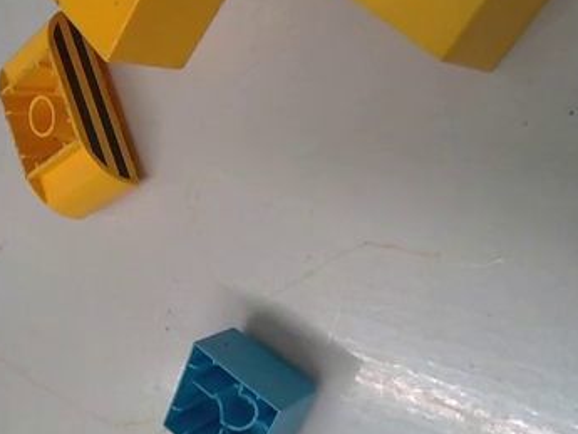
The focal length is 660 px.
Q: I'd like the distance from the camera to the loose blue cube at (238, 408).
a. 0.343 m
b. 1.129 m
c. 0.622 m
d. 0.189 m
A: d. 0.189 m
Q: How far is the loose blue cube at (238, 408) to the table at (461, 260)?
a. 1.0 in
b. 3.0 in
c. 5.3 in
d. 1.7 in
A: b. 3.0 in
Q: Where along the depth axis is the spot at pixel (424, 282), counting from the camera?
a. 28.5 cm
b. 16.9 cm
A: b. 16.9 cm
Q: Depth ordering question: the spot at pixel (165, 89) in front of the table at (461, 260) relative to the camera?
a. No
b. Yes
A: a. No
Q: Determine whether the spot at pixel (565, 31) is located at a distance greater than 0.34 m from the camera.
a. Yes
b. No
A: b. No
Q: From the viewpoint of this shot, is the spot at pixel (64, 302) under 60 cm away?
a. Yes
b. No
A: a. Yes
